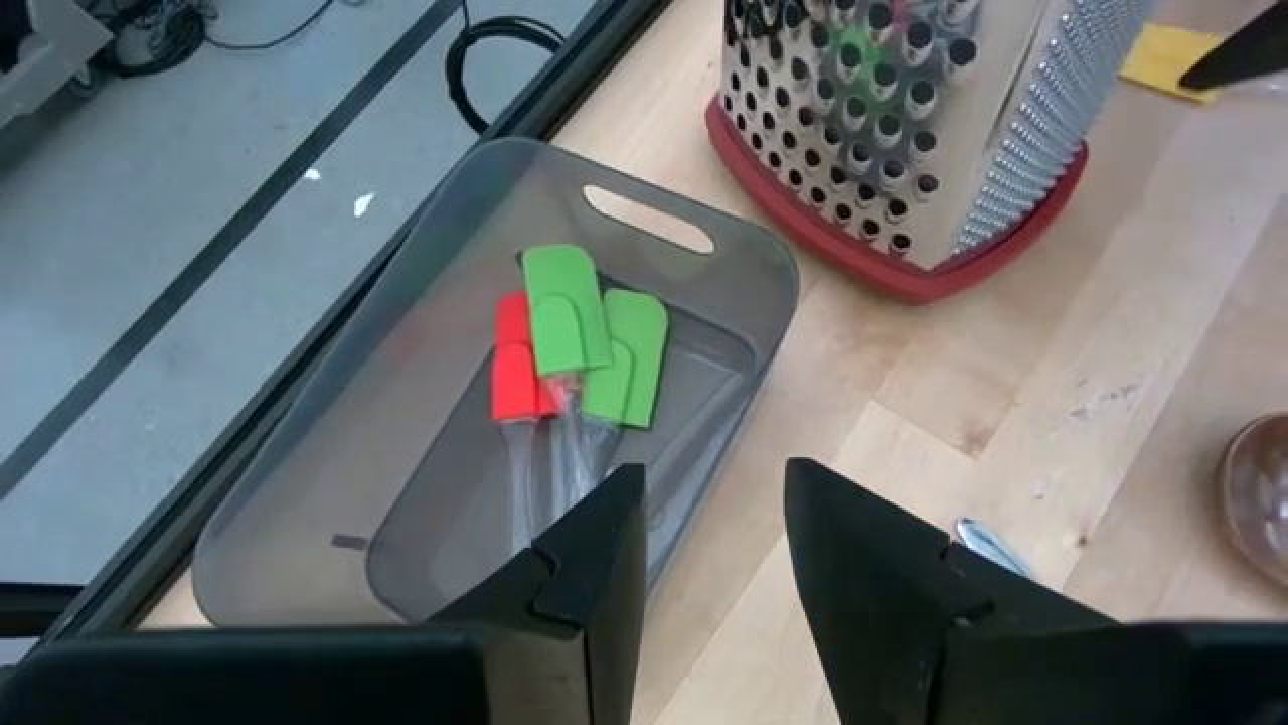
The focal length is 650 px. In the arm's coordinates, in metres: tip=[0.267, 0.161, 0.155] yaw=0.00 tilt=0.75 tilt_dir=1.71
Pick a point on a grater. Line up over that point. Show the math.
Grater: at (900, 111)
Spot straight below the gripper: (730, 572)
Offset right in the picture ≈ 0.065 m
Offset up in the picture ≈ 0.133 m
Picture right, in the arm's axes = (cos(yaw), sin(yaw)) = (cos(0.00), sin(0.00)) = (1.000, 0.000)
Picture up, in the arm's axes = (-sin(yaw), cos(yaw)) = (0.000, 1.000)
Move = offset right × picture right + offset up × picture up = 0.065 × (1.000, 0.000) + 0.133 × (0.000, 1.000) = (0.065, 0.133) m
Goal = tip + move = (0.267, 0.161) + (0.065, 0.133) = (0.332, 0.294) m
Length of the move = √(0.065² + 0.133²) = 0.148 m
Lined up before the move (within 0.02 m)? 0.148 ≥ 0.02, so no
